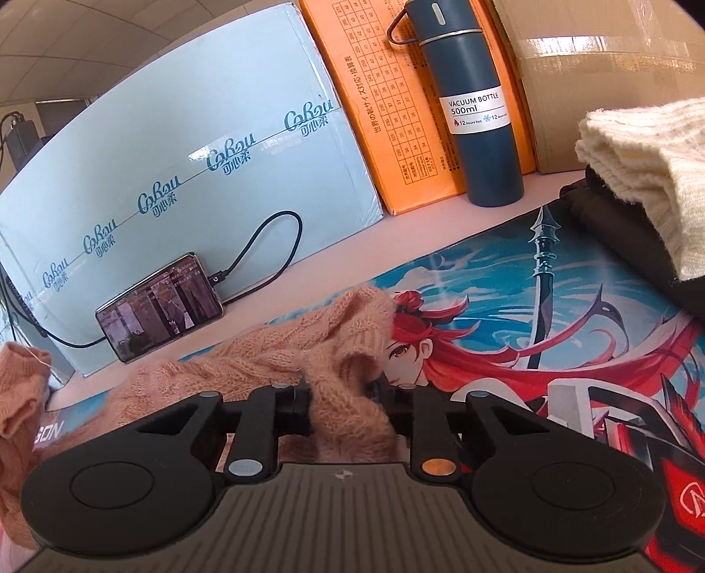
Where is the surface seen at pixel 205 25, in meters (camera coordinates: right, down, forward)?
(-1.579, -3.121, 2.625)

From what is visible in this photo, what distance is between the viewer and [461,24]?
20.1cm

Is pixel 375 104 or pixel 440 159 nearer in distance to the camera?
pixel 375 104

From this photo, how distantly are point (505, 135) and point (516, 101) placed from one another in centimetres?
8.7

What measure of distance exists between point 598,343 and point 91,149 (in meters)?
0.448

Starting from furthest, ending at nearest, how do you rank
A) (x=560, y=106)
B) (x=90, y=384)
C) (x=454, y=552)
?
(x=90, y=384) → (x=560, y=106) → (x=454, y=552)

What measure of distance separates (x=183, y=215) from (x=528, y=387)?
0.329 meters

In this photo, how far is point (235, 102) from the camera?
274mm

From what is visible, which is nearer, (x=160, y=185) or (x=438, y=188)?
(x=160, y=185)

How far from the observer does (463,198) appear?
34.4 cm

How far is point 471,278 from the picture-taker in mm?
219

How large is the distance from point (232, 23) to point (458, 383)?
369 mm

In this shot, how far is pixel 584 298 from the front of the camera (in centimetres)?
15.7

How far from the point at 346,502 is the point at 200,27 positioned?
14.381 ft

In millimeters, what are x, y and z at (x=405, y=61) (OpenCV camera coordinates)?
(67, -245, 279)

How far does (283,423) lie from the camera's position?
0.089 m

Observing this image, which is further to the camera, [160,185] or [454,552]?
[160,185]

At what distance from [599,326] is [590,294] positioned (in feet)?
0.093

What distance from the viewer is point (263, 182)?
0.315 metres

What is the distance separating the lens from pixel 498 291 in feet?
0.643

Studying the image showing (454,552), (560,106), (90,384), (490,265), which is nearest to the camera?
(454,552)

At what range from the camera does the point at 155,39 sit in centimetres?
236.0

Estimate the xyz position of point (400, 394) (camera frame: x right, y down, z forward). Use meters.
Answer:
(0.018, 0.031, 0.098)
